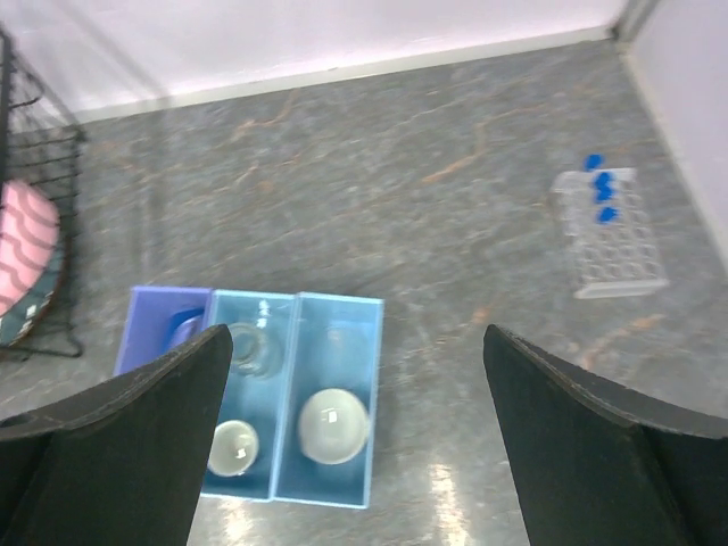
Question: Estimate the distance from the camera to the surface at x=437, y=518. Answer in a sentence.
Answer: The range from the camera to the surface at x=437, y=518 is 39.6 cm.

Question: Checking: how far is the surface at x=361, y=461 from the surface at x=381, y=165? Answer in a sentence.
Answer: Taking depth into account, the surface at x=361, y=461 and the surface at x=381, y=165 are 32.3 cm apart.

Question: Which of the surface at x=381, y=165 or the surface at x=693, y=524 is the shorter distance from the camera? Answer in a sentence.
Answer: The surface at x=381, y=165 and the surface at x=693, y=524 differ in depth, and the closer of them is the surface at x=693, y=524.

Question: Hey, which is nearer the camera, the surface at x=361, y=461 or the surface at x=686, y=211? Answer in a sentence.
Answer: In the comparison between the surface at x=361, y=461 and the surface at x=686, y=211, the closer to the camera is the surface at x=361, y=461.

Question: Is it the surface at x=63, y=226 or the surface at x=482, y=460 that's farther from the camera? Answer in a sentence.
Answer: Of the surface at x=63, y=226 and the surface at x=482, y=460, the more remote from the camera is the surface at x=63, y=226.

